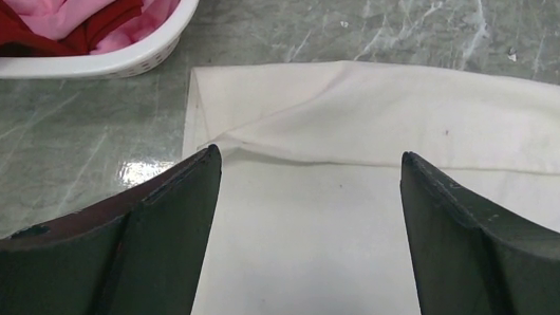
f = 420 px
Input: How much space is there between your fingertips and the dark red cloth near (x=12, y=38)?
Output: 7.8 in
